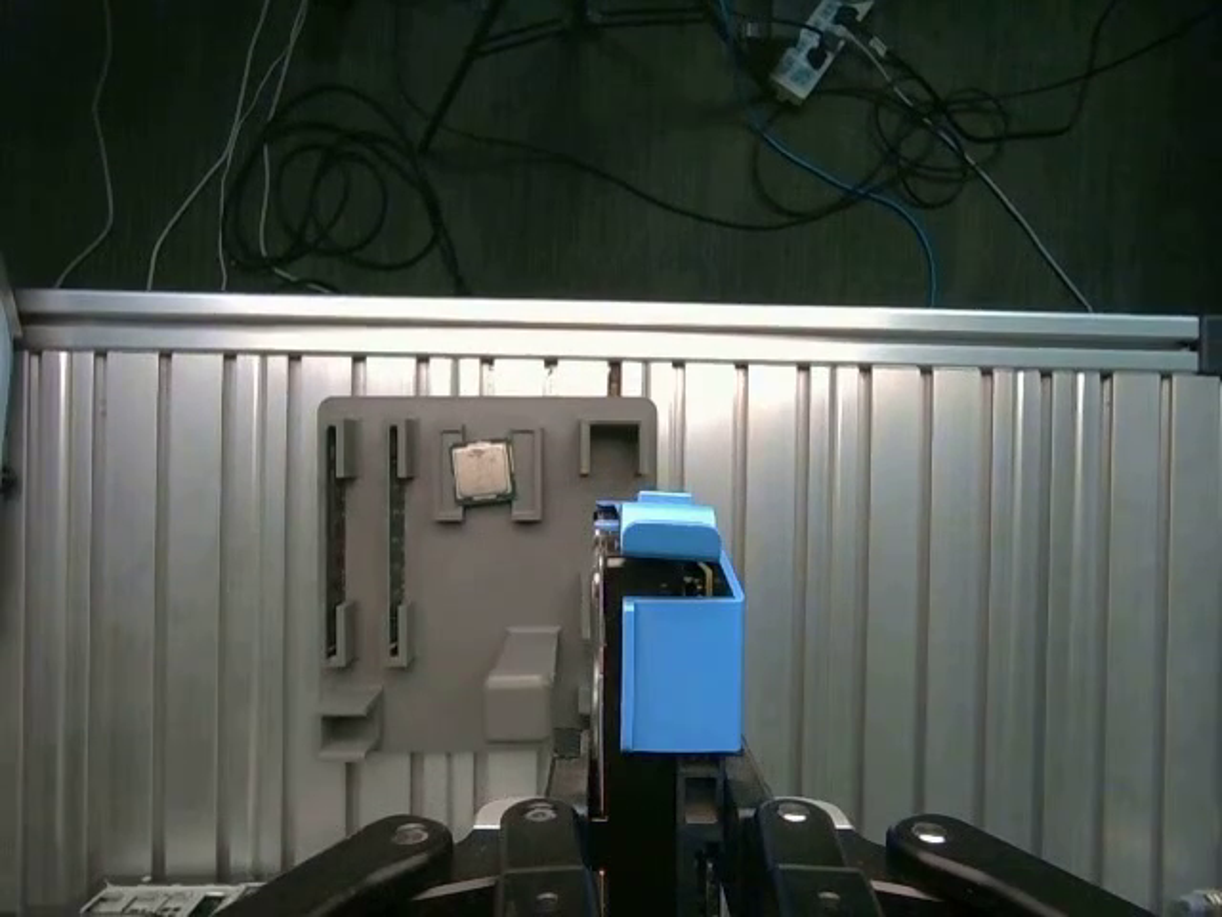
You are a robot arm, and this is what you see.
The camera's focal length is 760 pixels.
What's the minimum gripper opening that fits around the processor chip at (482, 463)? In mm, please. The real-world width of the processor chip at (482, 463) is close to 37 mm.
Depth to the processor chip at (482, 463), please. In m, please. From the lens, the processor chip at (482, 463) is about 0.452 m away.
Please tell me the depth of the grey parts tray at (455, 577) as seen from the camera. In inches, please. The estimated depth of the grey parts tray at (455, 577) from the camera is 18.2 in.
